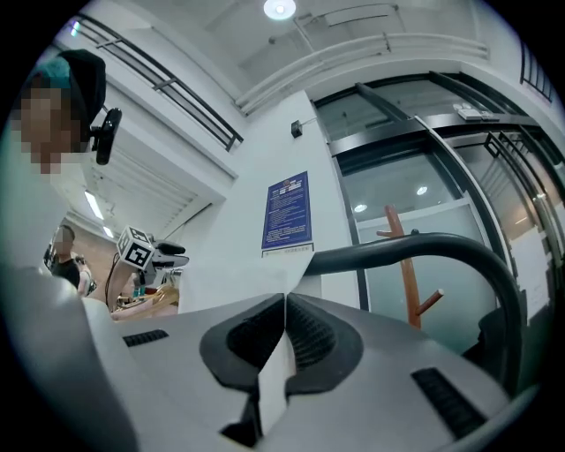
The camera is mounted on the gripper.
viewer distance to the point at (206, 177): 112.2 cm
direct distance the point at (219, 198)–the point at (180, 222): 131.8 cm
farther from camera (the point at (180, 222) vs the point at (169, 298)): The point at (180, 222)
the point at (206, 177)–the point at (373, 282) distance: 157.7 cm
